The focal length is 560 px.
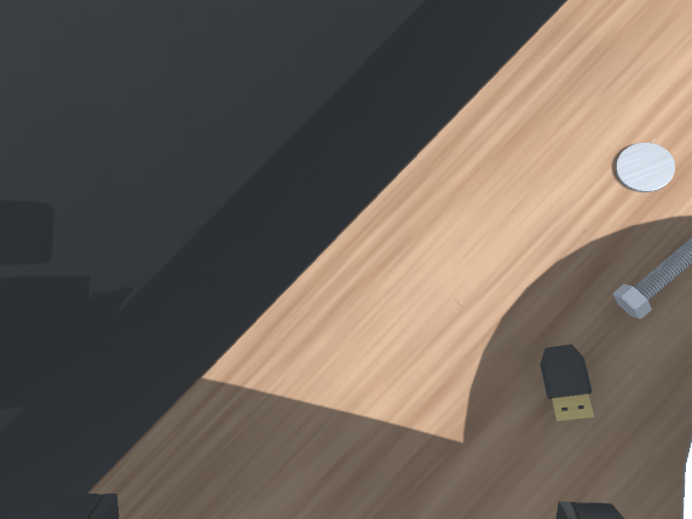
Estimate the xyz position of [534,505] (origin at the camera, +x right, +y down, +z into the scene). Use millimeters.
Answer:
(74, 96, 220)

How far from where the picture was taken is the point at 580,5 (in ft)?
0.914

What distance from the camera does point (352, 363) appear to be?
0.260 meters

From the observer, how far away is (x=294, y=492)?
251 millimetres

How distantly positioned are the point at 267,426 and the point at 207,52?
1.150ft

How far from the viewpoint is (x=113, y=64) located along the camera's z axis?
0.437 m

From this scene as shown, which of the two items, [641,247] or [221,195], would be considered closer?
[641,247]

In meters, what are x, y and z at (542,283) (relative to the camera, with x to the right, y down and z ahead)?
(0.086, 0.011, 0.244)

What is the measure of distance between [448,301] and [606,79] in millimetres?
131

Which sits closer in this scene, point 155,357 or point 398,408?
point 398,408

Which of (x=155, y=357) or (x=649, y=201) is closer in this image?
(x=649, y=201)

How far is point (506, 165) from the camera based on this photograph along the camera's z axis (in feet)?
0.871

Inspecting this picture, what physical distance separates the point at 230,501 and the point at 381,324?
10.5cm

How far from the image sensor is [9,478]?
0.704 metres

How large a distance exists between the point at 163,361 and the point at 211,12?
1.554ft

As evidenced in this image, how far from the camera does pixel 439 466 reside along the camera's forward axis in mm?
235

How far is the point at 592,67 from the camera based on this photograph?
10.51 inches
